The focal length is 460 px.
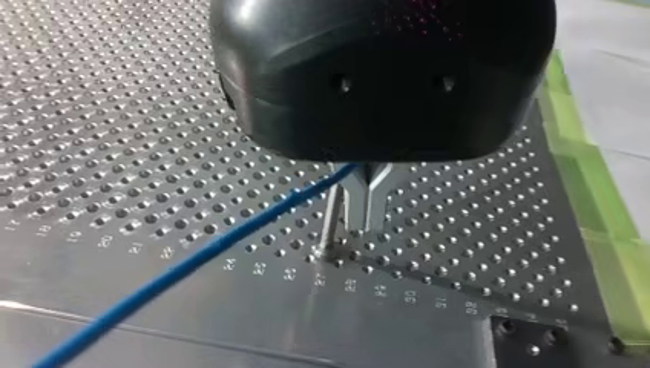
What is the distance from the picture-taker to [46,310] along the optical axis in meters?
0.263

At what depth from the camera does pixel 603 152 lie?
44.5cm

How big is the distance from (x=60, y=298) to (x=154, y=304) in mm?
52

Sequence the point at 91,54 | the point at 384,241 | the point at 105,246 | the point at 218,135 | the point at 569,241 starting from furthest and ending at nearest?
the point at 91,54, the point at 218,135, the point at 569,241, the point at 384,241, the point at 105,246

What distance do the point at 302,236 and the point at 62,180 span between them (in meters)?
0.175

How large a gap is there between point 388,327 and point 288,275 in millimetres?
71

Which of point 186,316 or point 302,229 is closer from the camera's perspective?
point 186,316

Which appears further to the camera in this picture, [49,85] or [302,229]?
[49,85]

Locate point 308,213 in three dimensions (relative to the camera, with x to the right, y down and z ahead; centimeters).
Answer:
(-1.6, 1.1, 34.0)

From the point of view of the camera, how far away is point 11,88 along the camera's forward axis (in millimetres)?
393

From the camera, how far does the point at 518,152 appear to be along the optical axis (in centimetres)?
42.6

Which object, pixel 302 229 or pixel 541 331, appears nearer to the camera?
pixel 541 331

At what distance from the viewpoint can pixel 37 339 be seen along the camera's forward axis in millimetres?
251

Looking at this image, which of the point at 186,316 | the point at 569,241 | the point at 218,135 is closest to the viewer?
the point at 186,316

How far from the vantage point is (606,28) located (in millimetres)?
673

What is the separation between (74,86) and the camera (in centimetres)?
40.5

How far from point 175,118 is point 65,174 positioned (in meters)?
0.097

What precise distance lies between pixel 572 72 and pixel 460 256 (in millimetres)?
352

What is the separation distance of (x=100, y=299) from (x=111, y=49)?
28.2cm

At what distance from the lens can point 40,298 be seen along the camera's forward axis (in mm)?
268

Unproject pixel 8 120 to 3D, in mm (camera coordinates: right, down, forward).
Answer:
(-253, -61, 366)

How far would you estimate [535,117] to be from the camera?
1.547 feet

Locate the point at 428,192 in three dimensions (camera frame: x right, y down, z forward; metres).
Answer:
(0.079, -0.005, 0.374)
